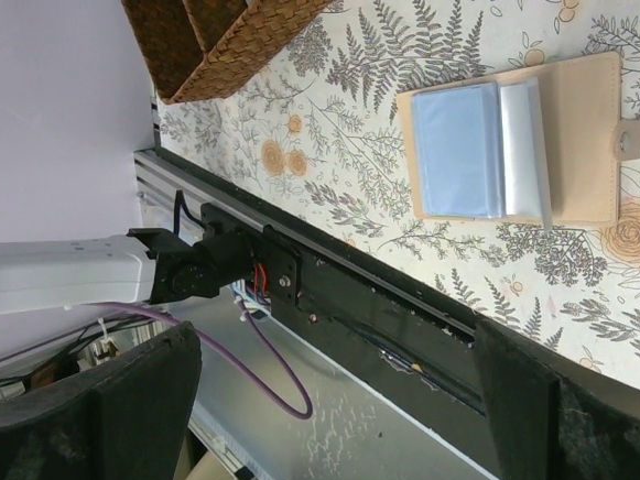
Q: My fingers vs the tan card holder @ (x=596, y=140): how far apart, left to right?
A: right by 156 mm
Q: Along the gripper's pointing direction, would the tan card holder lie beyond a 290 mm advance?
A: no
